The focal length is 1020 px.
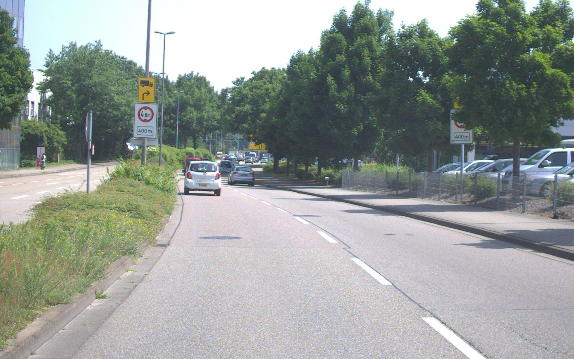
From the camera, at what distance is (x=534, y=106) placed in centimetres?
3188

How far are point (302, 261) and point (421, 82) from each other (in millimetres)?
29319

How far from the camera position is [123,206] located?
63.1 ft

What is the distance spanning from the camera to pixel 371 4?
66348 millimetres

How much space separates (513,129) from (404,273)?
63.0 feet

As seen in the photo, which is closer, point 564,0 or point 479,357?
point 479,357

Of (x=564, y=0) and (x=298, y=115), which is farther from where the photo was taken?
(x=298, y=115)

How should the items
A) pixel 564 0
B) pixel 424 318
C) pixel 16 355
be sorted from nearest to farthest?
1. pixel 16 355
2. pixel 424 318
3. pixel 564 0

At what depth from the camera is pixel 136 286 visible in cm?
1260

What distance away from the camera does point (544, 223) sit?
24.2 metres

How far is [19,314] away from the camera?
8765 millimetres

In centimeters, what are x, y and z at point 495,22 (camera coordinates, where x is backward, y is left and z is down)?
(-3411, -700, -507)

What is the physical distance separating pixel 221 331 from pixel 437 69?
38747mm

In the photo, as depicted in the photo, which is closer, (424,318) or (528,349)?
(528,349)

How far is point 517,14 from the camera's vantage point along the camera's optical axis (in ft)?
104

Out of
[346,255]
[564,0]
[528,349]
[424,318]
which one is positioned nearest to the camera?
[528,349]

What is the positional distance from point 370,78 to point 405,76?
1915 centimetres

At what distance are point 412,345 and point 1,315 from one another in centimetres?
340

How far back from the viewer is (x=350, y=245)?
61.8 feet

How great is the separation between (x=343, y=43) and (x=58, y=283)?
185ft

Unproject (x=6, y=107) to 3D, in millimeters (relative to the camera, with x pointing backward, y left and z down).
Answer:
(-73235, 19951, -4842)

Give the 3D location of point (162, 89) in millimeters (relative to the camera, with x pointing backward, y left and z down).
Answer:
(-36870, 4423, -3068)

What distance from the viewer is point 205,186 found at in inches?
1762
